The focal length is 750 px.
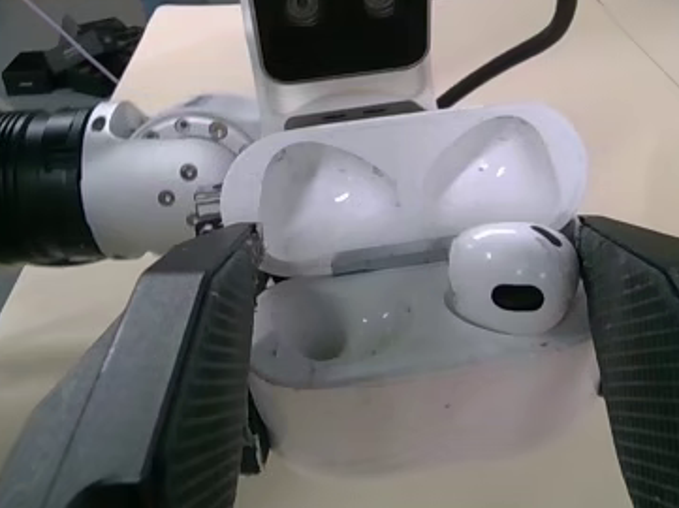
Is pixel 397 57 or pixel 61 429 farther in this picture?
pixel 397 57

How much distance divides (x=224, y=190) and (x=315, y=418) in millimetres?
39

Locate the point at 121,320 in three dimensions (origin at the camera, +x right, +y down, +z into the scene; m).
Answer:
(-0.021, 0.006, 0.073)

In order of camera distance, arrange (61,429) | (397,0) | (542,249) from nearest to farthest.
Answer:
(61,429) < (542,249) < (397,0)

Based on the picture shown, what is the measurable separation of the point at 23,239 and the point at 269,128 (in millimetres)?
122

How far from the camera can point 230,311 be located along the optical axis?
8.5cm

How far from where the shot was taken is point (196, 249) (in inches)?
3.67

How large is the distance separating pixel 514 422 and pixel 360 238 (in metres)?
0.036

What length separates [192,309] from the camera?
74 millimetres

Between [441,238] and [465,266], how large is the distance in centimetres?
1.3

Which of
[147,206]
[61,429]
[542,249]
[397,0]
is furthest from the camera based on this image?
[147,206]

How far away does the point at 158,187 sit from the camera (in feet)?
0.850

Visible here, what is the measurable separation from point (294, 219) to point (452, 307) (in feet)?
0.096

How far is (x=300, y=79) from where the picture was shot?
0.591 ft

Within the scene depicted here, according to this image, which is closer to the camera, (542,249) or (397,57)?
(542,249)

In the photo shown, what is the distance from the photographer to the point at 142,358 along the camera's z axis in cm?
6.9

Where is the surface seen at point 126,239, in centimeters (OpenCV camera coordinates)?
(-7.5, -0.6, 27.2)

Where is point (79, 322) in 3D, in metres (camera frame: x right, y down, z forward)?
(-0.114, 0.030, 0.338)

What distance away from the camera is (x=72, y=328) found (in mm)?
336

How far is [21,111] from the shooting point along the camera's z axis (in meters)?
0.278

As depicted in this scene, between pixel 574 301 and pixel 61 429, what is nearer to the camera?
pixel 61 429

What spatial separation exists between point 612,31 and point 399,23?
0.511 metres

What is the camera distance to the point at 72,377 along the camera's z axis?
2.70 inches
